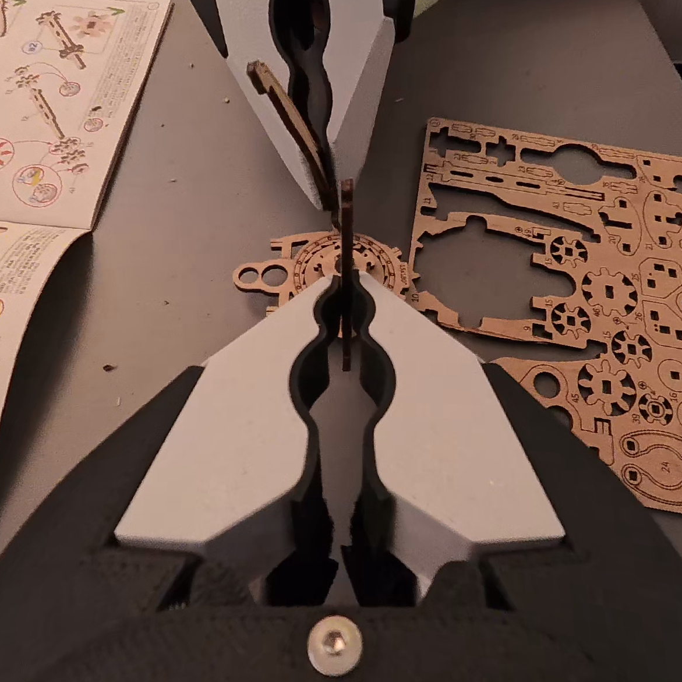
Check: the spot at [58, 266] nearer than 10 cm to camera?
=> no
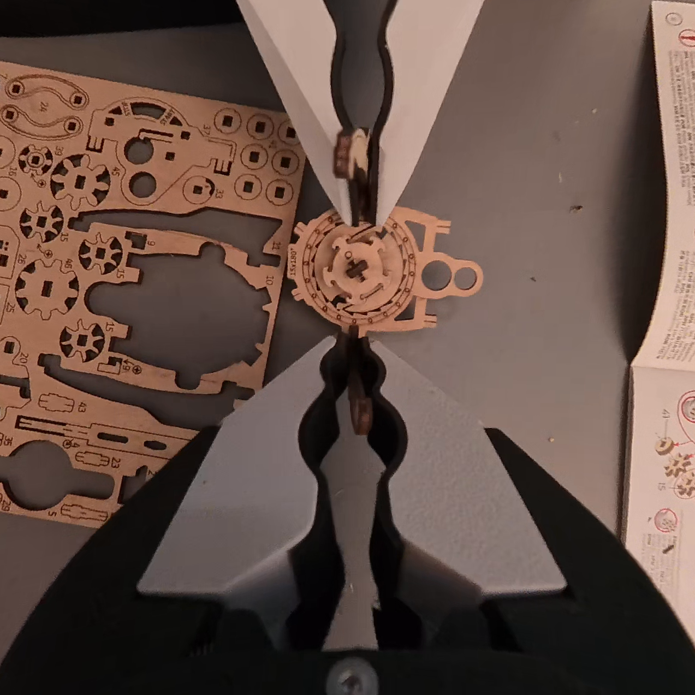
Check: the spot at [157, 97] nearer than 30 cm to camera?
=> yes
